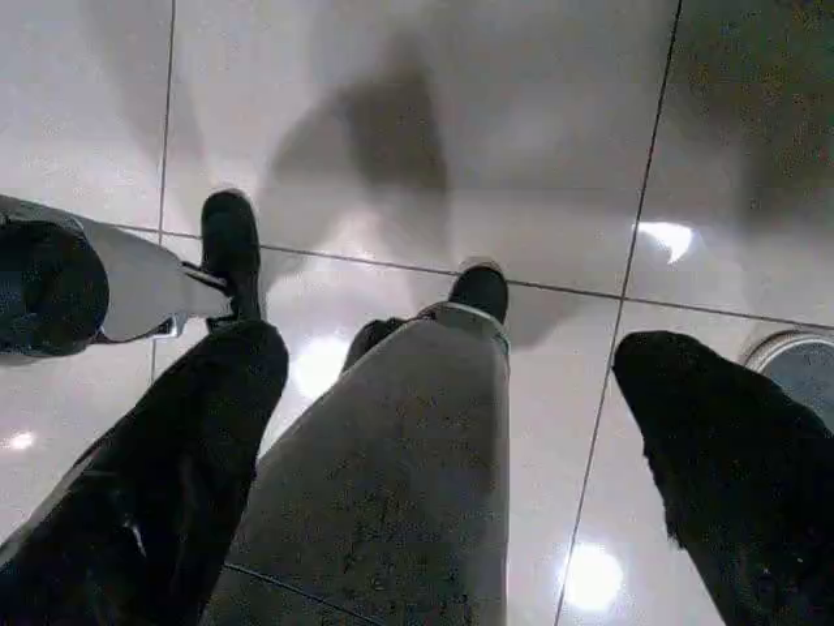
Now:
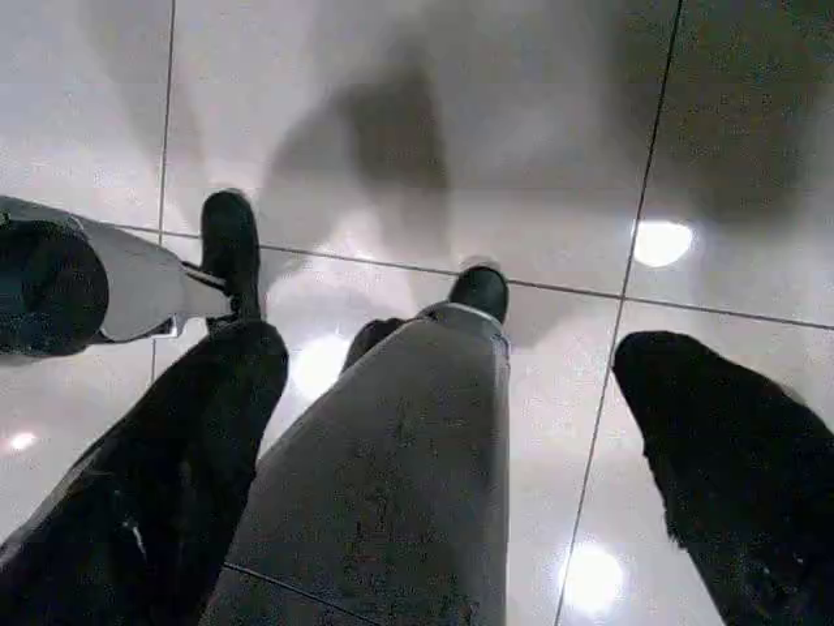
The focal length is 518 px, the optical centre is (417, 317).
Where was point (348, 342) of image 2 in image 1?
[348, 342]
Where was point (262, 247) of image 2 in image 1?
[262, 247]
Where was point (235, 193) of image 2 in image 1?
[235, 193]
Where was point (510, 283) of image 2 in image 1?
[510, 283]
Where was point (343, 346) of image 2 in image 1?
[343, 346]
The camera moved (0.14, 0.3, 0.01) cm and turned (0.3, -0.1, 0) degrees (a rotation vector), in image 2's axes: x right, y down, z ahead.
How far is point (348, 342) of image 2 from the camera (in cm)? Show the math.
Match in image 1: (348, 342)
Lens distortion: small
With the camera's turn undone = (348, 342) rotated by (-0.3, 0.1, 0) degrees = (349, 345)
Parallax in y = 345 - 342 = 3 px, too small to triangulate
Depth by eye ≈ 47.8 cm
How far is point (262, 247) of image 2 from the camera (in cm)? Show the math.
Match in image 1: (262, 247)
Lens distortion: small
With the camera's turn undone = (262, 247) rotated by (-0.3, 0.1, 0) degrees = (263, 250)
Parallax in y = 250 - 247 = 3 px, too small to triangulate
Depth by eye ≈ 47.8 cm
